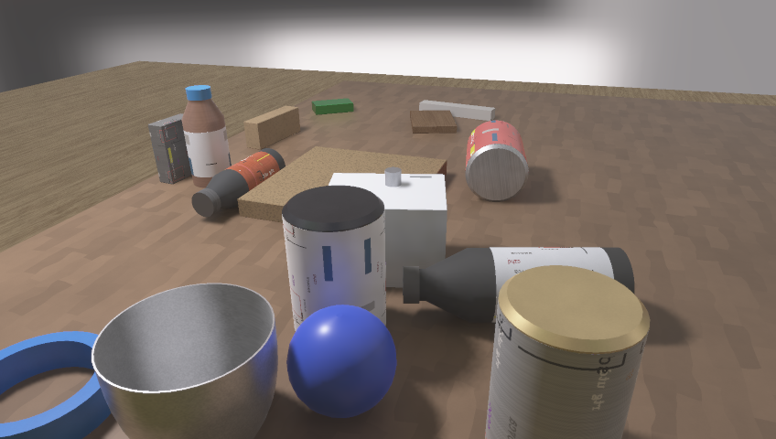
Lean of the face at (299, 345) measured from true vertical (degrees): 40
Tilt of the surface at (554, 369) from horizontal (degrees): 90
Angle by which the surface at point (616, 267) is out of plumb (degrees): 59
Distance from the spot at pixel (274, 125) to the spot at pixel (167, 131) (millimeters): 206
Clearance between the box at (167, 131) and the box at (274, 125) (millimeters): 108
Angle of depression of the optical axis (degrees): 26
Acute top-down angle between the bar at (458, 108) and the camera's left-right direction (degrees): 28
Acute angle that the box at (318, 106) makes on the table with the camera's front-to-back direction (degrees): 73
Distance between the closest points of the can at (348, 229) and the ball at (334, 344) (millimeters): 10
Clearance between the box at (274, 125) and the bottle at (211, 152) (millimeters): 108
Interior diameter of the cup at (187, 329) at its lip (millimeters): 98
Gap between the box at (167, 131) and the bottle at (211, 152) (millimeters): 15
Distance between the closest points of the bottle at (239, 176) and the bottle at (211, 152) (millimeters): 26
